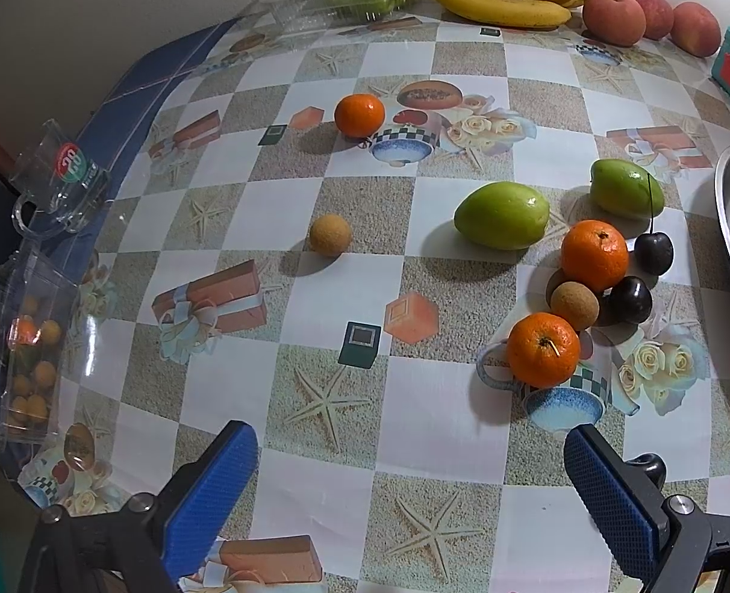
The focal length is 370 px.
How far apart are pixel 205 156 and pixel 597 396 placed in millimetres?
350

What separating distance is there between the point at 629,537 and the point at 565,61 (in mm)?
365

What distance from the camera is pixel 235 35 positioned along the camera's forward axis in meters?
0.407

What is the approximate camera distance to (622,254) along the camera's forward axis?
156mm

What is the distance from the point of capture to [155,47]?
0.498 meters

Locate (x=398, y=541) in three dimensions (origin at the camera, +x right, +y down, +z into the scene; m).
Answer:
(0.014, 0.122, 0.155)

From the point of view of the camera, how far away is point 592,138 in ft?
0.724

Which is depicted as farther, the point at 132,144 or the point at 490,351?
the point at 132,144

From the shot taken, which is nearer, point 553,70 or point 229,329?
point 229,329

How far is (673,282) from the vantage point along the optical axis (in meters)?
0.171

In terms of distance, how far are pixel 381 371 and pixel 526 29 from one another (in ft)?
1.207

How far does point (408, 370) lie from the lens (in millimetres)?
188

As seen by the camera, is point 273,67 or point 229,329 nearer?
point 229,329

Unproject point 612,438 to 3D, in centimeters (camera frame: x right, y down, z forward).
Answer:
(12.7, 7.3, 15.0)

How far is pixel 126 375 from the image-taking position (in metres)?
0.231

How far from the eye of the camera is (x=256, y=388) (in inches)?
8.04

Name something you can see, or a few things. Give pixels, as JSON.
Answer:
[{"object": "clear plastic box", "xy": [19, 350]}]

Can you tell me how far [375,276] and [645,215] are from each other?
17.3 cm
